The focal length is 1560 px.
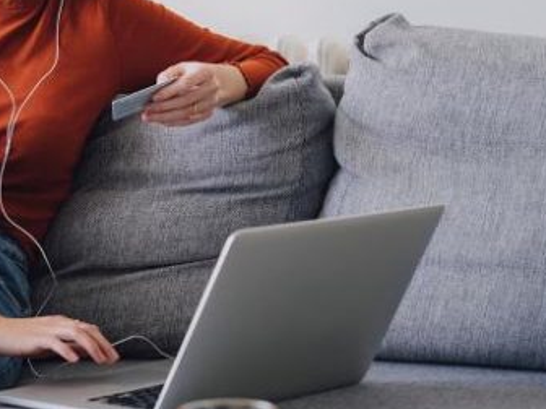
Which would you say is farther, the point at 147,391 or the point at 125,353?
the point at 125,353

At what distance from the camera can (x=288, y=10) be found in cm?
252

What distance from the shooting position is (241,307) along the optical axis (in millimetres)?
1425

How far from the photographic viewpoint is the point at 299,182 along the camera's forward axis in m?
2.05

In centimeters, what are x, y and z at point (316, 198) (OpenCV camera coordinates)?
(6, -1, 209)

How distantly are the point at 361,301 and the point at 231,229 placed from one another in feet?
1.43

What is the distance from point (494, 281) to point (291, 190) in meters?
0.30

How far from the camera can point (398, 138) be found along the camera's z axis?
2.01 metres

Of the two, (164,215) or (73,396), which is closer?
(73,396)

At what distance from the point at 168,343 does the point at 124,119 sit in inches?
12.1

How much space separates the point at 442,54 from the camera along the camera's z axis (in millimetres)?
2025

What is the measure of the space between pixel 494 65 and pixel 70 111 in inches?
21.2

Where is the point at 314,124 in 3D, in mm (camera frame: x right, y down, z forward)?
(54, -106, 2070)

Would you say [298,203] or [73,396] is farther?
[298,203]

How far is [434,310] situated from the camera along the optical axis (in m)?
1.92

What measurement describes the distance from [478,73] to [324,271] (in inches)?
23.1

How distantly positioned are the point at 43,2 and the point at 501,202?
0.65 m

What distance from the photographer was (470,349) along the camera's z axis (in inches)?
75.1

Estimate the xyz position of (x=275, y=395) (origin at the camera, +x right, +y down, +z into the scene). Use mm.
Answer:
(2, 198, 1640)

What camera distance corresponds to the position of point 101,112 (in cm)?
205

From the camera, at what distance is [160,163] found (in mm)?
2029
